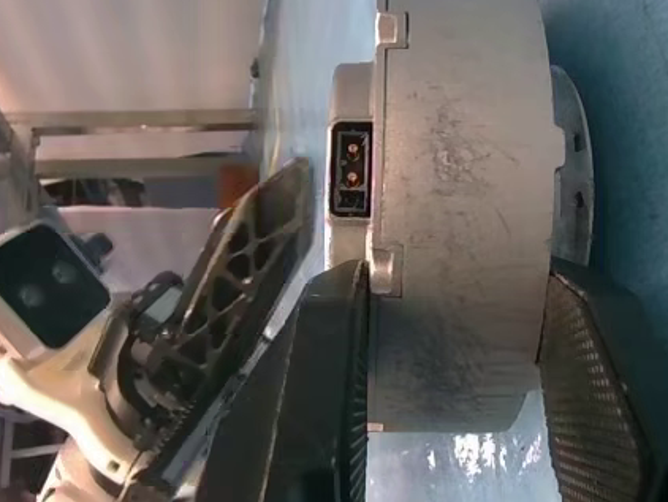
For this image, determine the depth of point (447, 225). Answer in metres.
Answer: 0.087 m
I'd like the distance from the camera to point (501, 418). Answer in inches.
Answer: 4.0 in
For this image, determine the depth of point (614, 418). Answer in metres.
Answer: 0.065 m
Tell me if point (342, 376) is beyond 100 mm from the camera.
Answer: nope
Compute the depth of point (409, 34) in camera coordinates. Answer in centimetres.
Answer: 9.5 cm
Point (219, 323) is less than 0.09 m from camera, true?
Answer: nope
